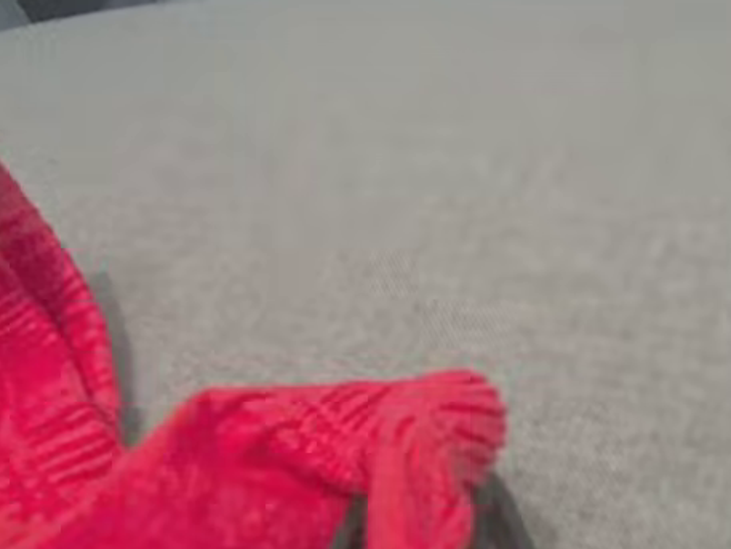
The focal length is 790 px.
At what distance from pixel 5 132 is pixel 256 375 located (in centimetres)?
19.7

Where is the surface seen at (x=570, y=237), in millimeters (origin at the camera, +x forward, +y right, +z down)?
(159, 41, -7)

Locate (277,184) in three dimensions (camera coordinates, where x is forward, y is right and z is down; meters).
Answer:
(0.210, -0.023, -0.023)

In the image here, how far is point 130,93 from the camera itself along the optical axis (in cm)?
29.6

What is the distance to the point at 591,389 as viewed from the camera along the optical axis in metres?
0.13

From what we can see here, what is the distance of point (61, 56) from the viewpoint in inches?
14.04

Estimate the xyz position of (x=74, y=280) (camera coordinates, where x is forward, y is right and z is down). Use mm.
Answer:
(163, -58, 2)

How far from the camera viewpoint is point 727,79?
0.19 metres

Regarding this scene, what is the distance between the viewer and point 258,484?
0.11m

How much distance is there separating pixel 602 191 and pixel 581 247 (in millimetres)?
18

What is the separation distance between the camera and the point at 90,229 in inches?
8.88

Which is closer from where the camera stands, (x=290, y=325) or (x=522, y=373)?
(x=522, y=373)

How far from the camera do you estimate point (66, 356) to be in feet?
0.50

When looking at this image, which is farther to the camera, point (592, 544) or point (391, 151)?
point (391, 151)

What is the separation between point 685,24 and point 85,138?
0.19 metres

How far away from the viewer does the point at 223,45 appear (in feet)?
1.00

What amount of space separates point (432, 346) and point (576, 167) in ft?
0.19

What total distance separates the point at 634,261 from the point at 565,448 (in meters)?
0.04

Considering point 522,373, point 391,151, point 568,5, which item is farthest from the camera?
point 568,5

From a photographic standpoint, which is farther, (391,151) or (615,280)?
(391,151)

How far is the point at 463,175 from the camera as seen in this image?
18.7 centimetres

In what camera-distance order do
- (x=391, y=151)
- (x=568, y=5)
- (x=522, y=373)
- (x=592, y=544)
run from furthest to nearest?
(x=568, y=5), (x=391, y=151), (x=522, y=373), (x=592, y=544)

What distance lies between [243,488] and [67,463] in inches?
1.79
